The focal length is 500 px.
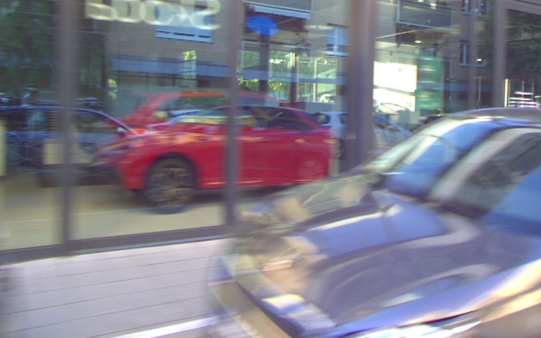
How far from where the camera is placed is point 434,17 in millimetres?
25178

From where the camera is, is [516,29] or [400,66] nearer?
[516,29]

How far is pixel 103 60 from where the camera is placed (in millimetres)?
18076

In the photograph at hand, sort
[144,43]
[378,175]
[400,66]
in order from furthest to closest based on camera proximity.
[400,66] → [144,43] → [378,175]

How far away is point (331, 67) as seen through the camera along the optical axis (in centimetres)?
2362

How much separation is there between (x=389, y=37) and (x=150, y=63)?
1202 centimetres

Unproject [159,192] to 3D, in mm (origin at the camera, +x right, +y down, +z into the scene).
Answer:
(-1611, 315, 7530)

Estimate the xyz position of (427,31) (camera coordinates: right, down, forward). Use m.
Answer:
(8.82, -7.38, 26.95)

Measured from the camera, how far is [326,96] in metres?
23.9

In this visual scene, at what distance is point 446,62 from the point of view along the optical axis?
25835mm

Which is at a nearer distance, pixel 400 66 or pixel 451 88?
pixel 400 66

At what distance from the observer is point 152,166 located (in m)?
7.18

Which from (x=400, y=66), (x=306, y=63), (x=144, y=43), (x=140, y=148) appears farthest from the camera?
(x=400, y=66)

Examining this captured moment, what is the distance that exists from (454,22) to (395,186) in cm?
2643

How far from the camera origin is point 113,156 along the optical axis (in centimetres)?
713

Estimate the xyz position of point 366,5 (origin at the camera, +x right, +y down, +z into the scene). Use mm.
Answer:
(1162, -1913, 5894)

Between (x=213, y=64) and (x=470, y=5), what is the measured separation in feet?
48.1

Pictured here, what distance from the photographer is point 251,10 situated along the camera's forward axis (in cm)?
2102

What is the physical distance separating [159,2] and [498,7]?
618 inches

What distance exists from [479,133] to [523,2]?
4.56 meters

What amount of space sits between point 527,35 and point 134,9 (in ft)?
52.7

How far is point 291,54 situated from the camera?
875 inches

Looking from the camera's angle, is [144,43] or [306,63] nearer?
[144,43]
